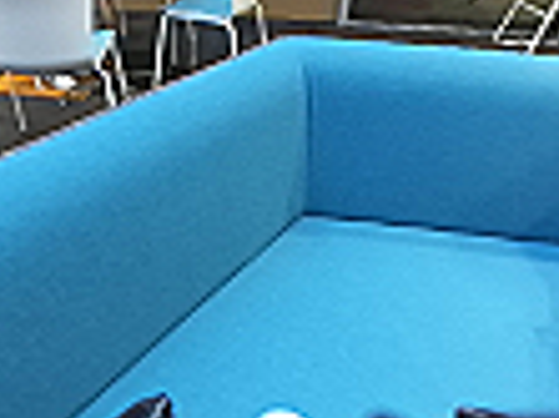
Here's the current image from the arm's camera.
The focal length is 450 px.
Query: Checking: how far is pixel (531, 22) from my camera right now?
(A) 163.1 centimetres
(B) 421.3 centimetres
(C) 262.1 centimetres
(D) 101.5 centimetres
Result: B
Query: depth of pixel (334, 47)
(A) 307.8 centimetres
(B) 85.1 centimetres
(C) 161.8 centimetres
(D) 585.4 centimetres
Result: B
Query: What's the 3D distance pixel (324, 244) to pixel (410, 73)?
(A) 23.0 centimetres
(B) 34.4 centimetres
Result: B
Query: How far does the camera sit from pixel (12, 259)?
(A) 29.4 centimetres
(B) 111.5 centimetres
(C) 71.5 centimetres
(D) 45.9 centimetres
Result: D
